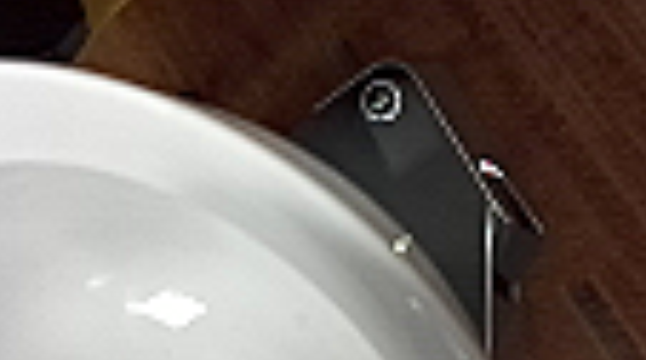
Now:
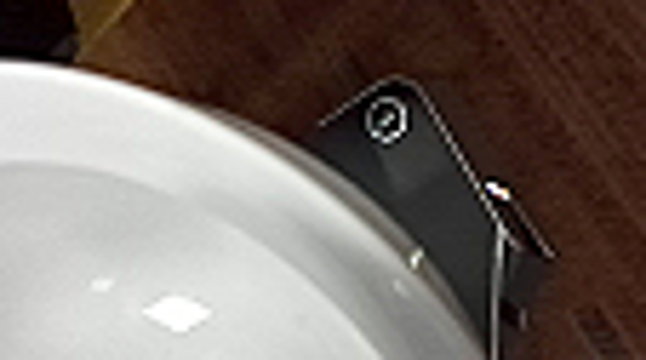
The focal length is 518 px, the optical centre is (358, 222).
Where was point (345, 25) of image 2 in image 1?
[339, 11]
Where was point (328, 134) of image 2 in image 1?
[326, 116]
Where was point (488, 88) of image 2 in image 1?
[480, 70]
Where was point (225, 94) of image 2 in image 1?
[222, 84]
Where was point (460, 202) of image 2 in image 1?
[453, 180]
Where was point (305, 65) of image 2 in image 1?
[300, 52]
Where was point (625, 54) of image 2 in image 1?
[612, 33]
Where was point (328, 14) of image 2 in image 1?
[321, 1]
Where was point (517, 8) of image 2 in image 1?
out of view
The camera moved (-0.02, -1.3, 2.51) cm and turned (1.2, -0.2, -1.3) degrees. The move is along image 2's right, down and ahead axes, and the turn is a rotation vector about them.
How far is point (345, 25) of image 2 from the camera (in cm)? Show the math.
Same point in image 1: (339, 11)
Lens distortion: small
With the camera's turn undone = (339, 11) rotated by (-1.2, 0.2, 1.3) degrees = (346, 23)
Disparity in y = 23 - 25 = -2 px, too small to triangulate
Depth by eye ≈ 96.7 cm
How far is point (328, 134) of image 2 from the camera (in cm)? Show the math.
Same point in image 1: (326, 116)
Lens distortion: small
With the camera's turn undone = (326, 116) rotated by (-1.2, 0.2, 1.3) degrees = (330, 127)
Disparity in y = 127 - 134 = -7 px, too small to triangulate
Depth by eye ≈ 70.3 cm
